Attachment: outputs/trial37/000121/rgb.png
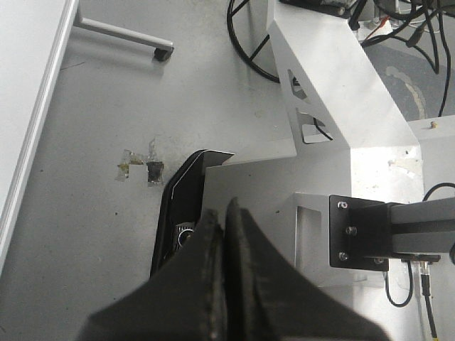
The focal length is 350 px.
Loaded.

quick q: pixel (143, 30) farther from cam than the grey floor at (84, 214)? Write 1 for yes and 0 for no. 1
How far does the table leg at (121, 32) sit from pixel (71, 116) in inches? 11.5
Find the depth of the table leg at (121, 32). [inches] 41.7
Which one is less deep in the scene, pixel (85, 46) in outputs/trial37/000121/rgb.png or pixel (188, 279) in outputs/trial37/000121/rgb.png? pixel (188, 279) in outputs/trial37/000121/rgb.png
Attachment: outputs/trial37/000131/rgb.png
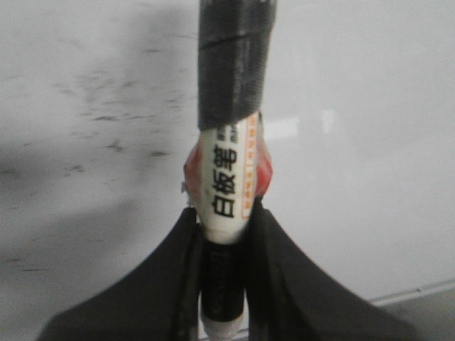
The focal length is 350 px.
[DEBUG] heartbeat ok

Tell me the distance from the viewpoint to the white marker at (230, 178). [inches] 3.8
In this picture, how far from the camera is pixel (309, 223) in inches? 9.7
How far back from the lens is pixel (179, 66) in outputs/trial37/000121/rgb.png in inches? 46.6
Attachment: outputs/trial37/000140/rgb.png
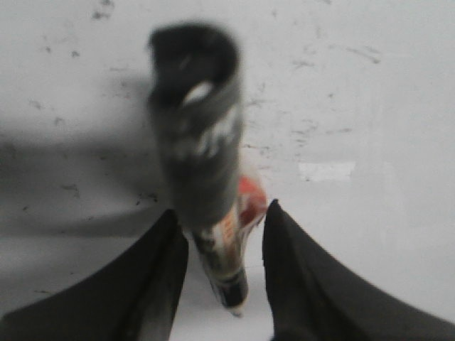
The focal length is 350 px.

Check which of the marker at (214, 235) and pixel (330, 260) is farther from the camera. marker at (214, 235)
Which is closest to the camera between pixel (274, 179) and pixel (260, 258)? pixel (274, 179)
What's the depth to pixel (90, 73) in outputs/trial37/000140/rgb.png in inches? 4.2
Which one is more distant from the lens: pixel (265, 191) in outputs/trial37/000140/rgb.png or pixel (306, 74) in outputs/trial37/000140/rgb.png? pixel (265, 191) in outputs/trial37/000140/rgb.png
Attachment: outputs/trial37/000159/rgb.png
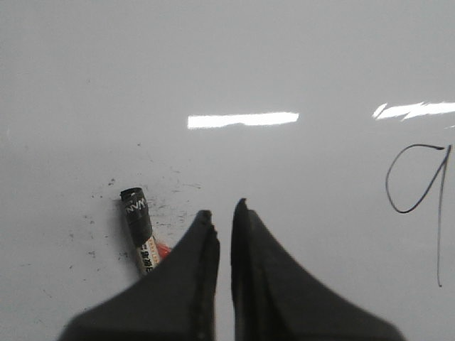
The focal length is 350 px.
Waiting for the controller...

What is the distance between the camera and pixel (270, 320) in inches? 2.6
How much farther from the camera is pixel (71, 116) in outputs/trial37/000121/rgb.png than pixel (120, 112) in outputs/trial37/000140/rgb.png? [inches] 36.2
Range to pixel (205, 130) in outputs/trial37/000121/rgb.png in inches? 45.7
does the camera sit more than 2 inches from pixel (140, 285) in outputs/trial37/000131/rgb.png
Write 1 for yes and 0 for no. 1
